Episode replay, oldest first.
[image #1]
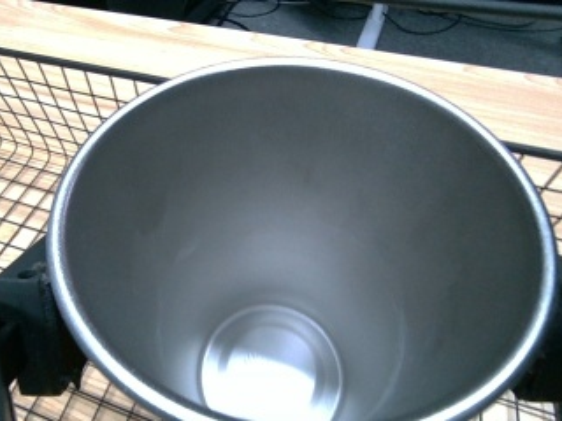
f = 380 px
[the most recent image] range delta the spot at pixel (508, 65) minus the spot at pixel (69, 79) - 112.6 centimeters.
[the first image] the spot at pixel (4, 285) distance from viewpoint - 6.1 centimeters.
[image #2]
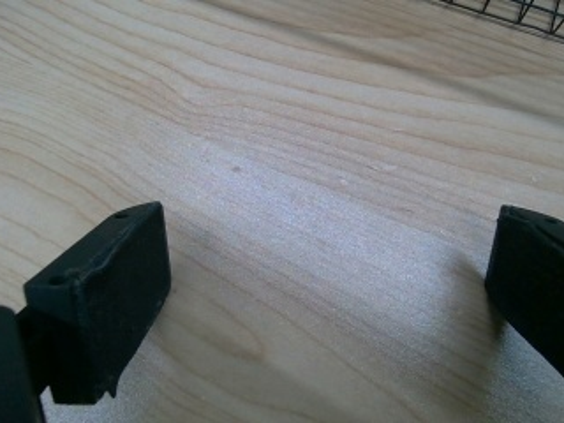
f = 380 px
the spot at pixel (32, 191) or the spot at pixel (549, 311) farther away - The spot at pixel (32, 191).
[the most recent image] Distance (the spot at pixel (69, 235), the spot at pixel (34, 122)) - 4.5 centimeters.
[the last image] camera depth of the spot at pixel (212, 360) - 9.2 centimeters.
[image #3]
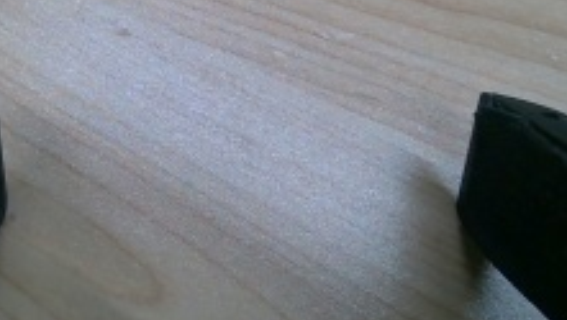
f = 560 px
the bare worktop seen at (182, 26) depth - 11.4 centimeters.
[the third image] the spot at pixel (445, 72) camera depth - 11.9 centimeters.
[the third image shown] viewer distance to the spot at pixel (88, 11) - 11.1 centimeters.
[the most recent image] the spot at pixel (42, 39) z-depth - 10.7 centimeters.
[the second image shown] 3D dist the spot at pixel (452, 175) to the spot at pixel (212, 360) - 8.5 centimeters.
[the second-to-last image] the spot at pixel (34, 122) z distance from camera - 12.7 centimeters.
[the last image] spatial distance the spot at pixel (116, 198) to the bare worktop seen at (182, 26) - 3.9 centimeters.
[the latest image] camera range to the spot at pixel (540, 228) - 8.3 centimeters.
